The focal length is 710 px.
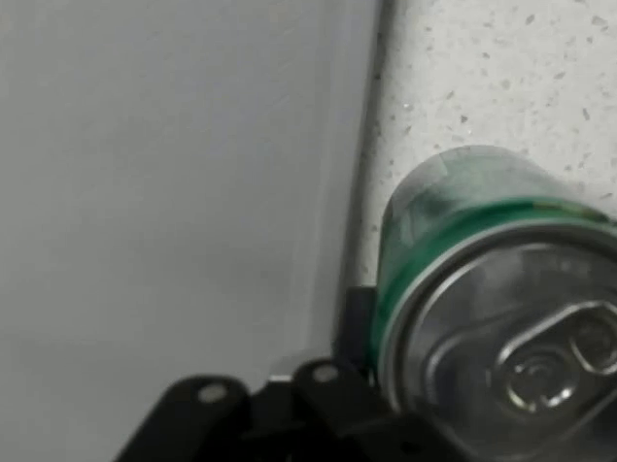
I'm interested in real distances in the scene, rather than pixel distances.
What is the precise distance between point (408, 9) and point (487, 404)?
0.143 m

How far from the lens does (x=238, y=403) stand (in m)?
0.115

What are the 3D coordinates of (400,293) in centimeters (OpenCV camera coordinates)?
(1.7, 1.2, 13.2)

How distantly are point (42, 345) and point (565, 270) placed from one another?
0.766 feet

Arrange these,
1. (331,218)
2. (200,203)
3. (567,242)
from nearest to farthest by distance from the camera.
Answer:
(567,242) < (331,218) < (200,203)

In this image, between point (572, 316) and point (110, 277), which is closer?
point (572, 316)

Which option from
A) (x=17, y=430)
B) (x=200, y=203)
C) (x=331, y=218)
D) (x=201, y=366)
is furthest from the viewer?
(x=17, y=430)

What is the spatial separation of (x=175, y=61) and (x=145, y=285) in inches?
3.39

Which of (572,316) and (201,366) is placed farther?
(201,366)

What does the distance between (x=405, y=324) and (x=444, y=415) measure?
20mm

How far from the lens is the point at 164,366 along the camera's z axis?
0.287 m

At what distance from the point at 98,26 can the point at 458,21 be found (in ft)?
0.402

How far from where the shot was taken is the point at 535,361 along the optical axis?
130 millimetres

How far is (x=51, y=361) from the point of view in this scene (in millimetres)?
299

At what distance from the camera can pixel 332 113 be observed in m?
0.228

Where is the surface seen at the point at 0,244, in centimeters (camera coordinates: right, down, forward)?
(-11.9, 0.5, 28.8)

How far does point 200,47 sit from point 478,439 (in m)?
0.167

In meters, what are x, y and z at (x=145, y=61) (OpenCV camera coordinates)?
(-0.056, -0.059, 0.253)

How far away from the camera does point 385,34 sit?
0.766 feet

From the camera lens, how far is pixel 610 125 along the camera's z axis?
22.4 cm

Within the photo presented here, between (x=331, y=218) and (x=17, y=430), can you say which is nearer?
(x=331, y=218)

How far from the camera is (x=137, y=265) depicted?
27.7 centimetres

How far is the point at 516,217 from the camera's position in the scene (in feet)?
0.419
